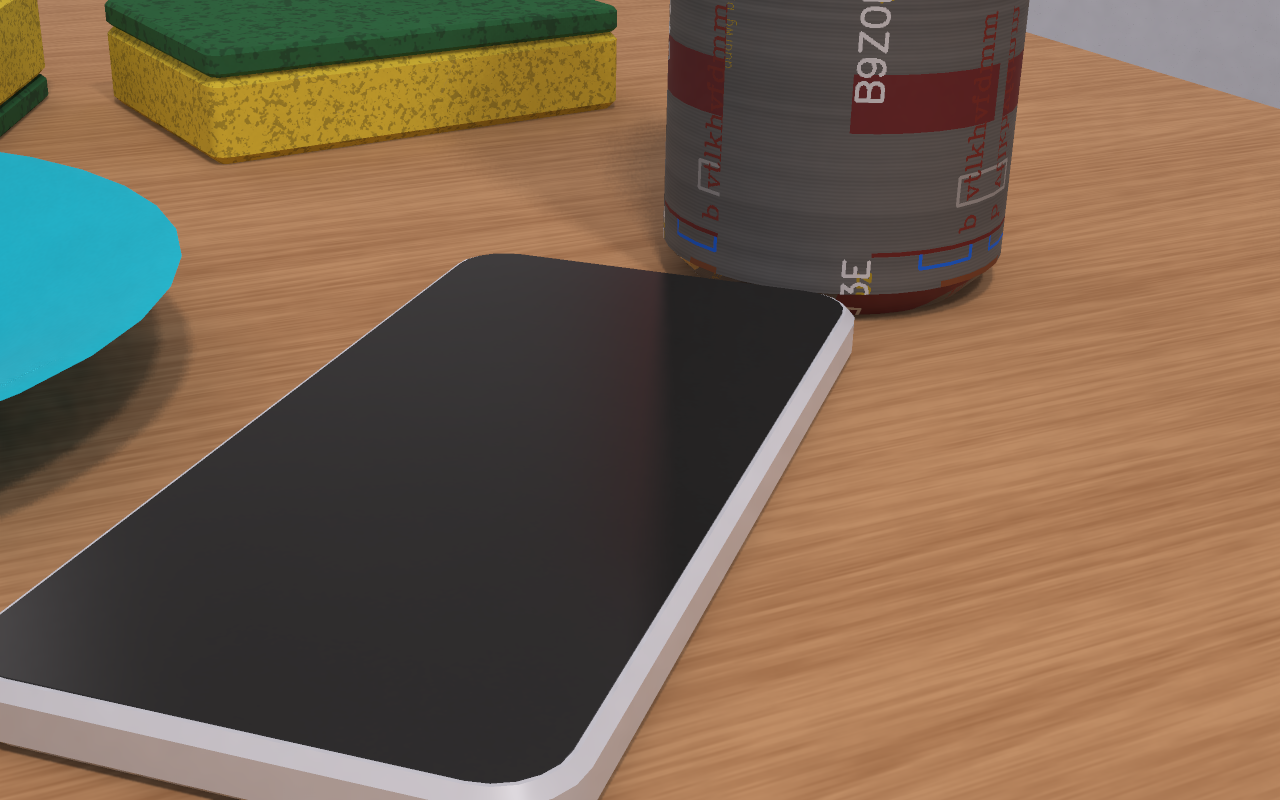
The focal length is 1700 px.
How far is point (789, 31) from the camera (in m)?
0.277
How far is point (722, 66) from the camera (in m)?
0.286
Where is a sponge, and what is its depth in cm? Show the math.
Position in the image: (354, 68)
Edge pixels: (113, 82), (615, 82)
Size in pixels = 615 - 113 = 502 px
Actual size ≈ 12.4 cm
Distance = focal length × actual size / size in pixels = 1700 × 12.4 / 502 = 42.0 cm
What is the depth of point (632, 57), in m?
0.488
